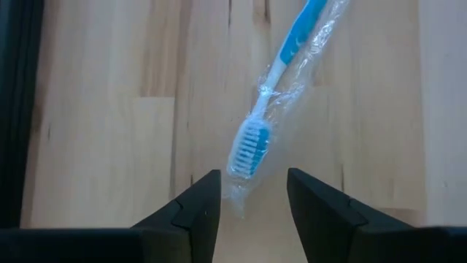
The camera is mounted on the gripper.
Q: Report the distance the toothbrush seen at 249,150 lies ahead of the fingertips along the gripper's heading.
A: 1.2 cm from the fingertips.
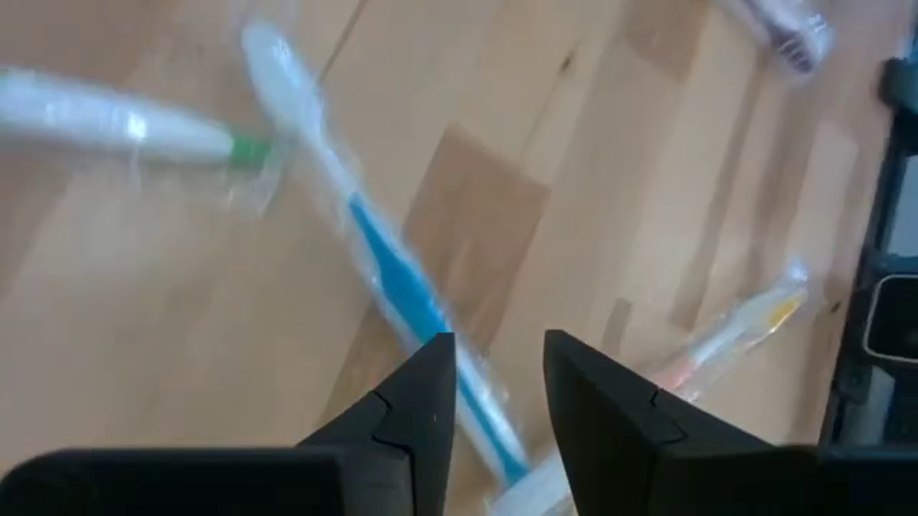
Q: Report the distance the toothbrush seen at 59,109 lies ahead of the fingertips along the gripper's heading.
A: 2.7 cm from the fingertips.
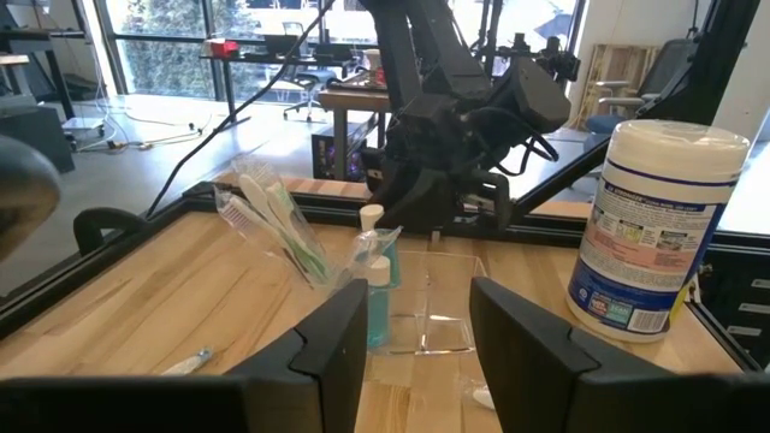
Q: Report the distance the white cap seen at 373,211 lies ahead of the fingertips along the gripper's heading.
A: 25.6 cm from the fingertips.
